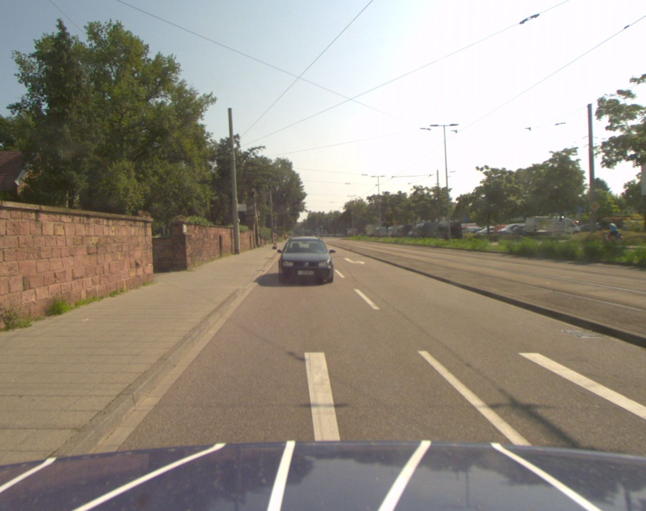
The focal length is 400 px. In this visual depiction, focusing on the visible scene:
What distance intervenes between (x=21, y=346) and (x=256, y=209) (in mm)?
36635

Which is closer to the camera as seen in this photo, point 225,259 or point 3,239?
point 3,239

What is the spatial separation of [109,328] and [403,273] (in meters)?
12.4

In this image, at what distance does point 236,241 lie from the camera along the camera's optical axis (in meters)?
28.3

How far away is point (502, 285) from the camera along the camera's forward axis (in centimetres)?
1201

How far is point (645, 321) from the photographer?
289 inches

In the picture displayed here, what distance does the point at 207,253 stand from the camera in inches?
810

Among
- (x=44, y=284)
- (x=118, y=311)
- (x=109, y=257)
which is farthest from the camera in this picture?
(x=109, y=257)

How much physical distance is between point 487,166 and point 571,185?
9.76 m

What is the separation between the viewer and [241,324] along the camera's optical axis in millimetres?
7374

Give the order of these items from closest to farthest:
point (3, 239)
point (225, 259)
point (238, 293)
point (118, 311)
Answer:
point (3, 239) → point (118, 311) → point (238, 293) → point (225, 259)

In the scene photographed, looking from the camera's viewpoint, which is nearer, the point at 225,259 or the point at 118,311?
the point at 118,311

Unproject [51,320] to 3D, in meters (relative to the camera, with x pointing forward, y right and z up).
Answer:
(6.87, -4.94, -1.18)

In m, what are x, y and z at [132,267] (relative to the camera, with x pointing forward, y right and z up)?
(10.36, -5.17, -0.32)

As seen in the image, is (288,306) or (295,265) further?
(295,265)

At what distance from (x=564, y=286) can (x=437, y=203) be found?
57254 millimetres

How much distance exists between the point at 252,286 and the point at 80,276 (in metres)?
5.38

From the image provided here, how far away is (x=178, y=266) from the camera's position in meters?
16.3

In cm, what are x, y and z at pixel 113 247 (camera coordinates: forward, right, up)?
(928, -510, 20)

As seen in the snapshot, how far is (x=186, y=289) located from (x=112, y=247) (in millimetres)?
2693

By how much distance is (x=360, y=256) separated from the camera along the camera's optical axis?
27.4 meters

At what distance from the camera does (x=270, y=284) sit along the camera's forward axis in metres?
13.0

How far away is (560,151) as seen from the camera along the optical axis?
45.7m
